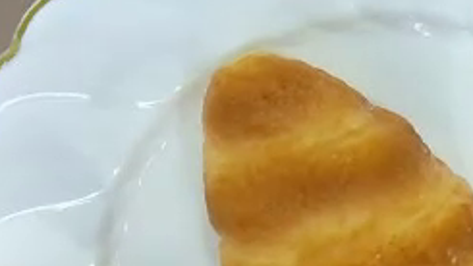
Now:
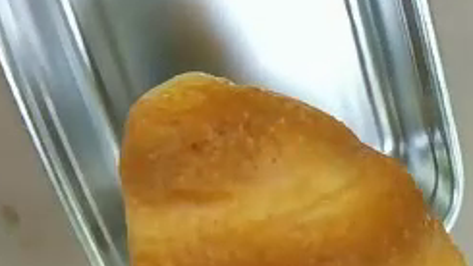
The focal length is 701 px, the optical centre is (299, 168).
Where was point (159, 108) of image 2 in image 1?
moved
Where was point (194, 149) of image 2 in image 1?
moved
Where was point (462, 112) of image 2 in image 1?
out of view
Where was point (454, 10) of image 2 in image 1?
out of view
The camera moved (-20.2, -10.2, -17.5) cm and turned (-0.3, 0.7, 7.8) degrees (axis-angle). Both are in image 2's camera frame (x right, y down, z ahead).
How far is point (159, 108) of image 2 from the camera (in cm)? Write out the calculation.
Match in image 1: it moved, so can't triangulate
Depth by eye ≈ 10.3 cm
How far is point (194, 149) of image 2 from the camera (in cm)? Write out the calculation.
Match in image 1: it moved, so can't triangulate
Depth by eye ≈ 9.9 cm
